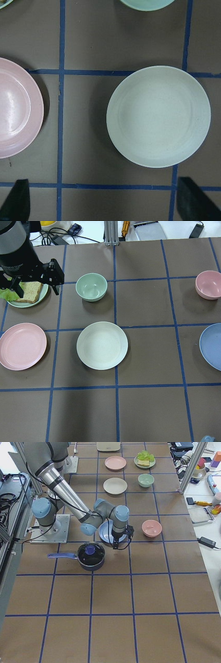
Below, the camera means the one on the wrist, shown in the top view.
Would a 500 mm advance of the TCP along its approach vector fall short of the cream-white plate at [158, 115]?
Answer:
No
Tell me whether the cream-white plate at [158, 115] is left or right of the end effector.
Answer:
Right
